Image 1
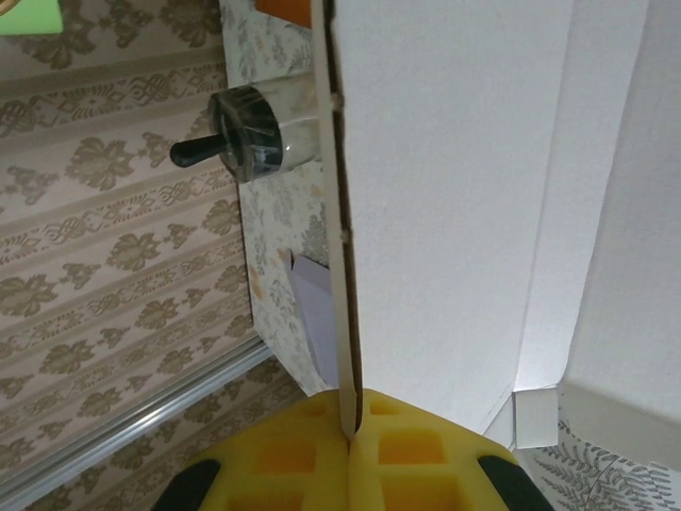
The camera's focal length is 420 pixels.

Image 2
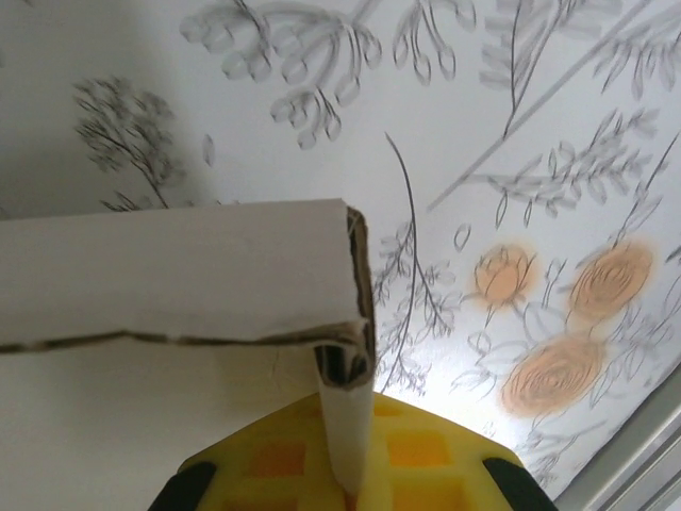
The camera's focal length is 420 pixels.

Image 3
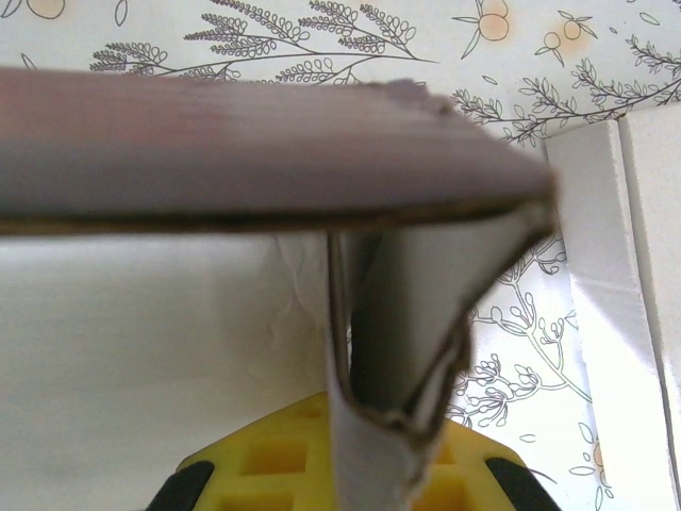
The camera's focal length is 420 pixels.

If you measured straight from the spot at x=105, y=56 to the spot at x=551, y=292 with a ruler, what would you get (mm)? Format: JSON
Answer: {"answer_mm": 161}
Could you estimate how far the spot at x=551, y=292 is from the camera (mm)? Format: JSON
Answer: {"answer_mm": 149}
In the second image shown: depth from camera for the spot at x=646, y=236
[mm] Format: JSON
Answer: {"answer_mm": 122}
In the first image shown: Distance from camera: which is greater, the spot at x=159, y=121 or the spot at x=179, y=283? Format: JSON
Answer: {"answer": "spot at x=179, y=283"}
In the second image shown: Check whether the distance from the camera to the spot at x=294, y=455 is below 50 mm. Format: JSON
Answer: {"answer": false}
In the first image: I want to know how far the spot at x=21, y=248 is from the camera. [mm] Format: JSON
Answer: {"answer_mm": 466}
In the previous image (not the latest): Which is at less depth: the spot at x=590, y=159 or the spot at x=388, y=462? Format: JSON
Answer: {"answer": "spot at x=388, y=462"}
